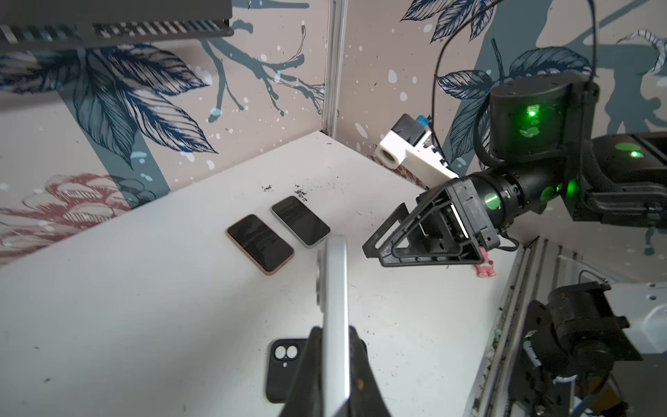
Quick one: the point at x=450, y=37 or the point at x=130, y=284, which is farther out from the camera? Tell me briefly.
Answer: The farther one is the point at x=450, y=37.
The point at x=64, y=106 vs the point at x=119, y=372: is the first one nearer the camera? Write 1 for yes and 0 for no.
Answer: 0
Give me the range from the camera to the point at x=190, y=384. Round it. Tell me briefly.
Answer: About 33 cm.
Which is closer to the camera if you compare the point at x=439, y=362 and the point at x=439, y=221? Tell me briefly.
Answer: The point at x=439, y=221 is closer to the camera.
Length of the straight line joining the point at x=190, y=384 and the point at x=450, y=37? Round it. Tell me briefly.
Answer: About 78 cm.
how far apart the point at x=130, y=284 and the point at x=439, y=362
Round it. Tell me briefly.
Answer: Close to 54 cm.
